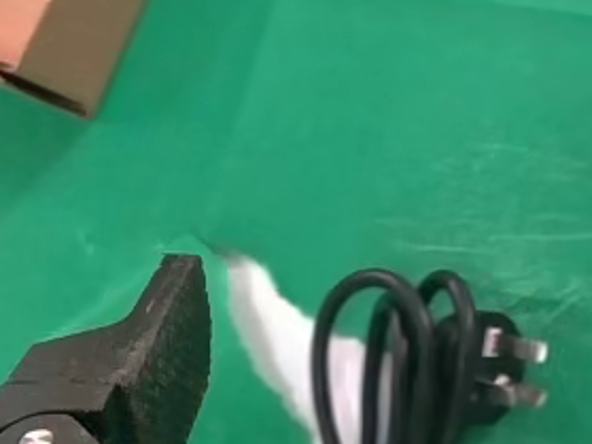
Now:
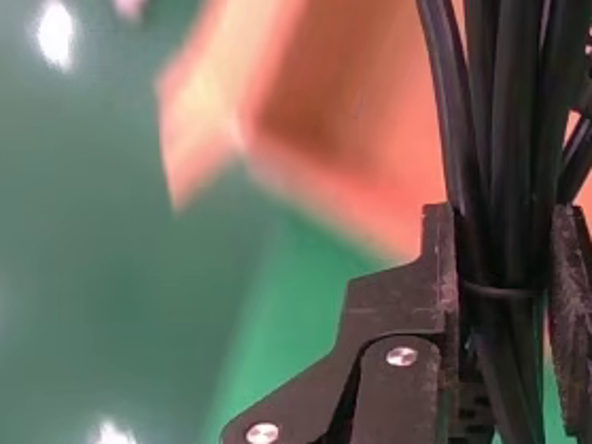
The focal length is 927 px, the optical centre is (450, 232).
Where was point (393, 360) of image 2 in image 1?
on the gripper
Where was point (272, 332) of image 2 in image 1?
out of view
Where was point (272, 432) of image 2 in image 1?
on the gripper
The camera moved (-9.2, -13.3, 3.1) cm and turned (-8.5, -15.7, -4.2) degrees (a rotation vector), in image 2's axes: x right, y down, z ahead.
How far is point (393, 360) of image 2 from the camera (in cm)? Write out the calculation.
Same point in image 1: it moves with the camera, so can't triangulate
Estimated depth ≈ 12.1 cm
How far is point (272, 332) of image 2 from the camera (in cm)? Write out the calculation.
Same point in image 1: out of view, so can't triangulate
Estimated depth ≈ 44.8 cm
